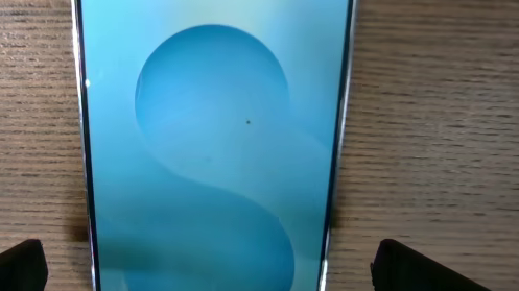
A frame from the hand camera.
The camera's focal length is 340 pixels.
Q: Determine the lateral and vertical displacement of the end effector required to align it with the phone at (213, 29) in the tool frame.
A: 1 millimeter right; 59 millimeters up
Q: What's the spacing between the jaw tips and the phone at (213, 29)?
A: 62 millimeters
